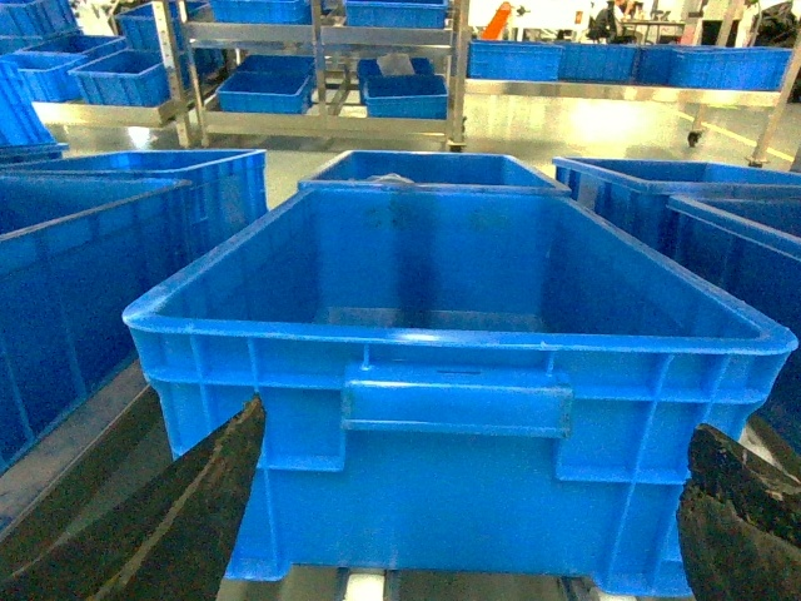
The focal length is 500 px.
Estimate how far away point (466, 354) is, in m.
0.22
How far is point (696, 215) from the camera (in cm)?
56.0
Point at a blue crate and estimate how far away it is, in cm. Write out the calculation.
Position in the image: (498, 351)
Edges: (147, 376), (763, 401)
Size in pixels = √((763 - 147)² + (401 - 376)²) = 617 px
True size ≈ 29.2 cm
Depth = focal length × true size / size in pixels = 500 × 29.2 / 617 = 23.7 cm
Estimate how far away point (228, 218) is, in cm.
85.1
